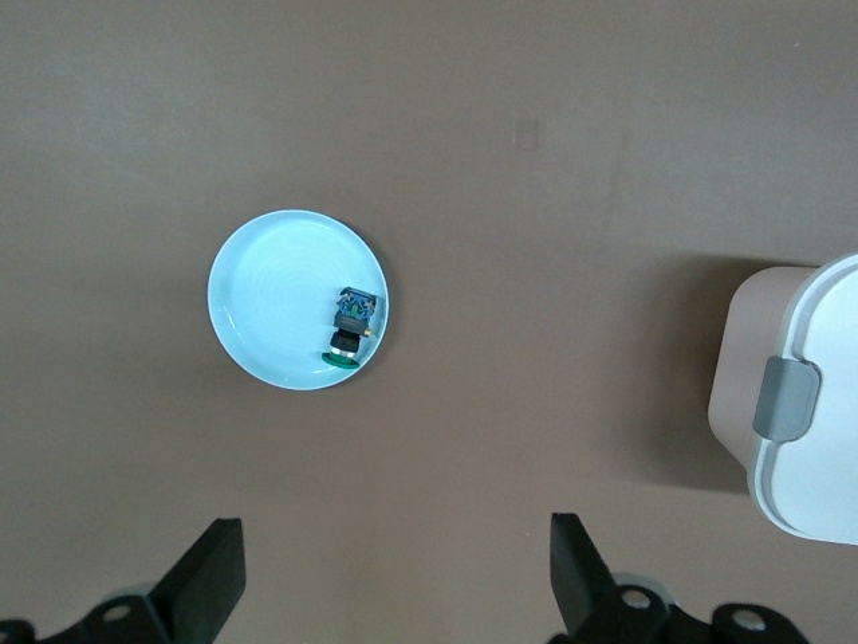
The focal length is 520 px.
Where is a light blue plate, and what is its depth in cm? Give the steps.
Location: (263, 303)
Edge pixels: (208, 299), (388, 299)
Apparent size = 388 - 208 = 180 px
Real size ~ 18.2 cm
Depth = focal length * real size / apparent size = 520 * 18.2 / 180 = 52.6 cm
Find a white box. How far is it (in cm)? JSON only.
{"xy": [813, 401], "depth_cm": 38.8}
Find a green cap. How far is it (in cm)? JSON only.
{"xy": [351, 326], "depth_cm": 51.1}
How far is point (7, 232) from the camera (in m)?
0.534
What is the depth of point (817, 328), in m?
0.379
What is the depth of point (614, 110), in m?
0.493
